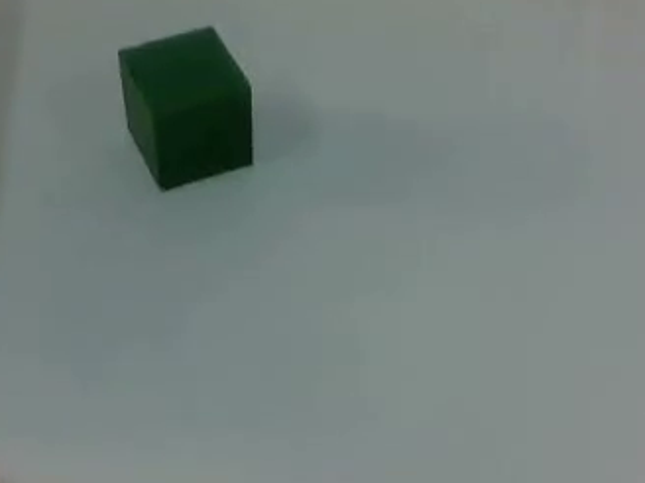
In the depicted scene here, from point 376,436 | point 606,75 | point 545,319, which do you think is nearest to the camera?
point 376,436

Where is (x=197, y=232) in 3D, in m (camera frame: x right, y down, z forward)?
(-0.057, -0.004, 0.548)

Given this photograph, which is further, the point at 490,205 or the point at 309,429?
the point at 490,205

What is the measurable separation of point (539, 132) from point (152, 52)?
0.631ft

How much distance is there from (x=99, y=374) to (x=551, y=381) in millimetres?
186

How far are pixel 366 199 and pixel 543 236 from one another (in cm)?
8.2

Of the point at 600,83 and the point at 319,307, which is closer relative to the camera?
the point at 319,307

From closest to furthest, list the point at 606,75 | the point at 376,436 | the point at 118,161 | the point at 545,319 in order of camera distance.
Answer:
the point at 376,436
the point at 545,319
the point at 118,161
the point at 606,75

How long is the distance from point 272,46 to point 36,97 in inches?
5.00

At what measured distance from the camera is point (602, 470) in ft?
1.539

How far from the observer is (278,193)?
22.36 inches

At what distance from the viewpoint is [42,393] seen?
483 millimetres

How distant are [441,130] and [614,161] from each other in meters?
0.083

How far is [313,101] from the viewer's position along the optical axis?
0.614 meters

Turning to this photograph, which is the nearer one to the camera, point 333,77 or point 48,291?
point 48,291

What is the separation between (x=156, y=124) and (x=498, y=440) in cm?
20.3

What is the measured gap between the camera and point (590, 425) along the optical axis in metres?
0.484

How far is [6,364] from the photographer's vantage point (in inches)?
19.37

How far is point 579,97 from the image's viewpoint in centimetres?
62.3

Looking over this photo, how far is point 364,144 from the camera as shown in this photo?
0.593m

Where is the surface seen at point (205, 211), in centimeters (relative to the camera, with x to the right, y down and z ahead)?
(-5.4, -1.4, 55.8)

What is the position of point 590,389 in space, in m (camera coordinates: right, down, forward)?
(0.109, 0.061, 0.496)

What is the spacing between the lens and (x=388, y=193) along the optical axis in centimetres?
57.1
